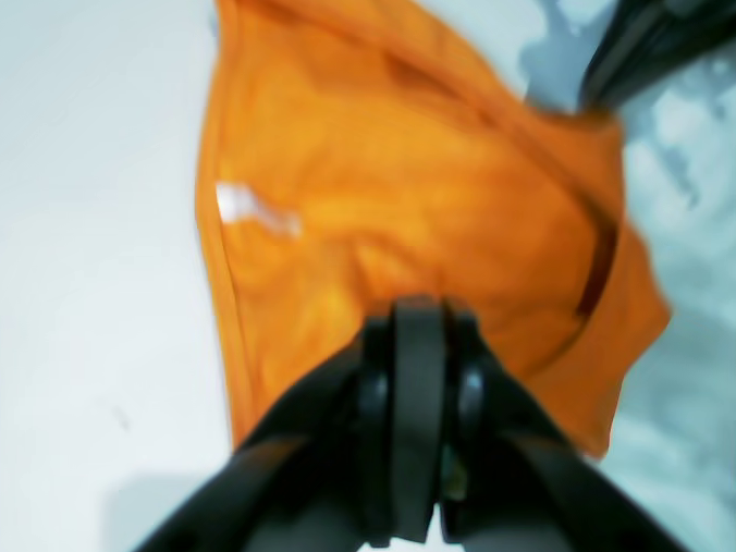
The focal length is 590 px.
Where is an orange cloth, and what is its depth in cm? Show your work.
Pixel: (438, 192)
Opposite edges: (196, 203), (625, 217)
Apparent size = √((625 − 196)² + (217 − 203)²) = 429 px
True size ≈ 19.9 cm
Distance from the camera = focal length × true size ÷ apparent size = 590 × 19.9 ÷ 429 = 27.4 cm
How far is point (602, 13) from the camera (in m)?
0.319
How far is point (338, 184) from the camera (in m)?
0.256
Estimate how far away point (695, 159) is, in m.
0.332
